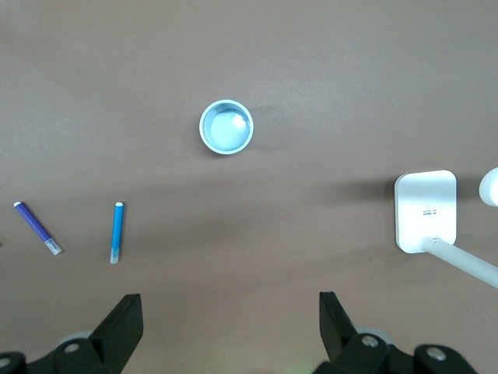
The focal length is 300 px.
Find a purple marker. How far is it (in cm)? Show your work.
Pixel: (36, 227)
Edge pixels: (16, 201), (58, 252)
Span in pixels = sqrt((58 - 16)^2 + (252 - 201)^2) = 66 px
Physical span ≈ 13.3 cm
Depth = focal length * physical span / span in pixels = 300 * 13.3 / 66 = 60.5 cm
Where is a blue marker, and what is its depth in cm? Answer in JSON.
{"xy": [117, 231], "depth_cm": 62.0}
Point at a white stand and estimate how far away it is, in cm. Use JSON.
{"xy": [425, 210], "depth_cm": 60.4}
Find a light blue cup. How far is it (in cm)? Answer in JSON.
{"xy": [204, 128], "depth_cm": 52.4}
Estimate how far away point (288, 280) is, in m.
0.651
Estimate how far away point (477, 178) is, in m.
0.611
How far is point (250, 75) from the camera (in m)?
0.579
